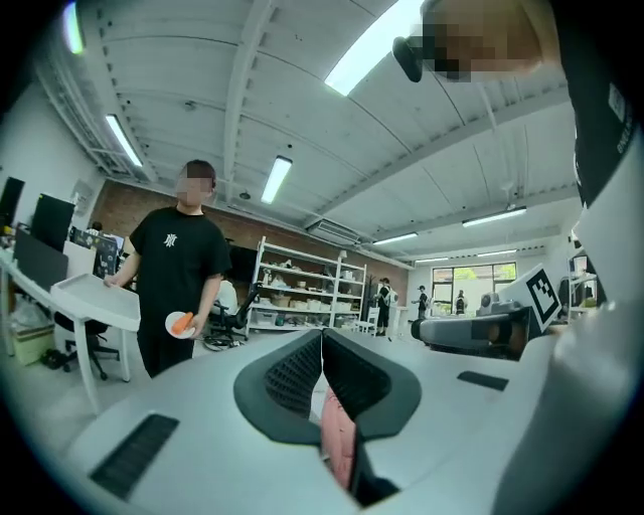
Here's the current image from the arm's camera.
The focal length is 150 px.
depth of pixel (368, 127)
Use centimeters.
144.0 centimeters, roughly.

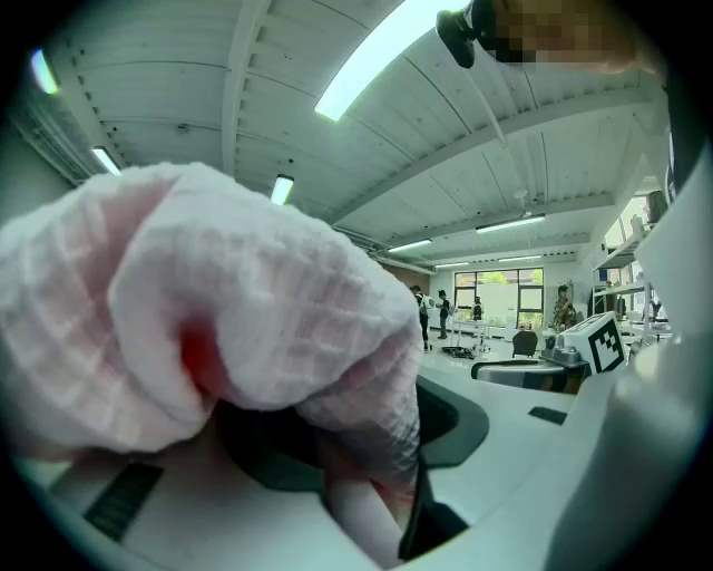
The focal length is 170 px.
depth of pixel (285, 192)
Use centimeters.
206.3 centimeters, roughly.

